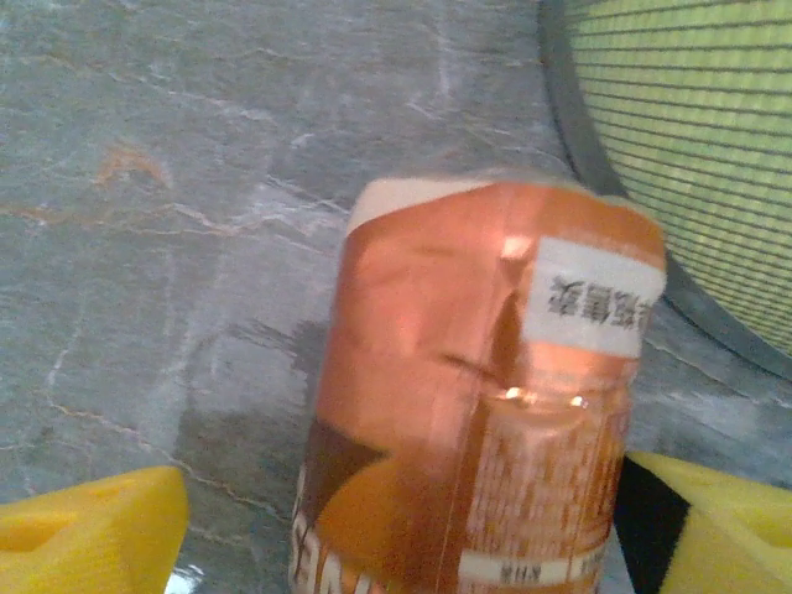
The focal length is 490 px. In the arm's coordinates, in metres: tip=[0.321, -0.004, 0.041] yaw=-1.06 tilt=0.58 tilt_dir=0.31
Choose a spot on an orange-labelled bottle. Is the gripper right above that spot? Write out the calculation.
Orange-labelled bottle: at (483, 408)
Going straight down, the gripper lands at: (396, 478)
Gap right in the image ~ 0.009 m
Gap up in the image ~ 0.017 m
Image right, in the arm's axes = (cos(yaw), sin(yaw)) = (cos(-1.06), sin(-1.06)) = (0.489, -0.872)
Image up, in the arm's axes = (-sin(yaw), cos(yaw)) = (0.872, 0.489)
Move = gap right * image right + gap up * image up = 0.009 * (0.489, -0.872) + 0.017 * (0.872, 0.489) = (0.019, 0.000) m
New position = tip + move = (0.321, -0.004) + (0.019, 0.000) = (0.340, -0.004) m
Length of the move = sqrt(0.019**2 + 0.000**2) = 0.019 m
Lined up (within 0.02 m)? 0.019 < 0.02, so yes
